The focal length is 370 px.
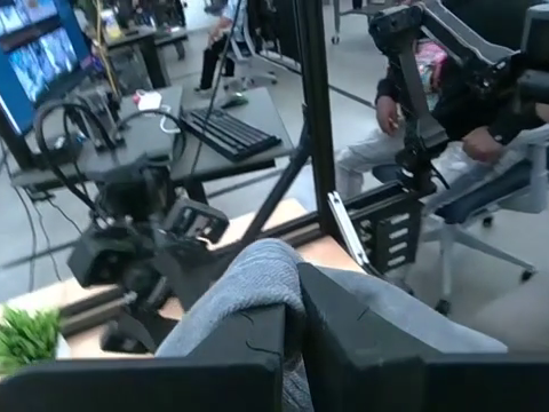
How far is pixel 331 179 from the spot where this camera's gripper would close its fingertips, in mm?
652

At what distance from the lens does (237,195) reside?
258.6 centimetres

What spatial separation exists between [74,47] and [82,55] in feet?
0.16

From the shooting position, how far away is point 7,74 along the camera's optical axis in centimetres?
86.6

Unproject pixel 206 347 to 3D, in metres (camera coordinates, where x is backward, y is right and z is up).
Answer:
(-0.060, -0.011, -0.023)

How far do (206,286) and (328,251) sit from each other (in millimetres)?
477

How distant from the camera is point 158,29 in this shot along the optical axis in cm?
349.2

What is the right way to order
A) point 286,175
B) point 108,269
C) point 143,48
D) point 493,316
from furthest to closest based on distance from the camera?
point 143,48, point 493,316, point 286,175, point 108,269

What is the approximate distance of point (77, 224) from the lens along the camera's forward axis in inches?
101.50

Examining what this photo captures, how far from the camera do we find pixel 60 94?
1091 mm

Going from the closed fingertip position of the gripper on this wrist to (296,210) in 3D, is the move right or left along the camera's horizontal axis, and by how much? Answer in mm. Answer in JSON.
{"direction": "right", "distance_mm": 50}

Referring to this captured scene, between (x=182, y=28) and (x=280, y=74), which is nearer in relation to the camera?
(x=182, y=28)

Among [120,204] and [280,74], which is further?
[280,74]

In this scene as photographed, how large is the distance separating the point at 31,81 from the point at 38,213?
2.18 meters

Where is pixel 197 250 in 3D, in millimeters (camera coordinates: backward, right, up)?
(-347, -73, -42)

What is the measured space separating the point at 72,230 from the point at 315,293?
2.89 meters

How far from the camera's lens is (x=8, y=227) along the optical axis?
2.73 m

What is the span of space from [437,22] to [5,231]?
10.284ft

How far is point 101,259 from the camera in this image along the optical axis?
0.33 m

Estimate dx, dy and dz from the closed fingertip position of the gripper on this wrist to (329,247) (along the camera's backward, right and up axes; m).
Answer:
(-0.678, 0.113, -0.068)

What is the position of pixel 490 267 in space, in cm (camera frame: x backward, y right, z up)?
(-177.3, 99.5, -28.4)

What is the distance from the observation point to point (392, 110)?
865mm

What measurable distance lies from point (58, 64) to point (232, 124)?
1.889 feet

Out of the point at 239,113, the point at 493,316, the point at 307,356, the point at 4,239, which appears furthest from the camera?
the point at 4,239

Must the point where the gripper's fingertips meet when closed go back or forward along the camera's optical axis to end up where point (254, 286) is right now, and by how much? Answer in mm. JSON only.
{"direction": "back", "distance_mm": 26}

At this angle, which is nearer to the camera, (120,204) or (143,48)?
(120,204)

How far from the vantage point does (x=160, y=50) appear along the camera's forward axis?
137.92 inches
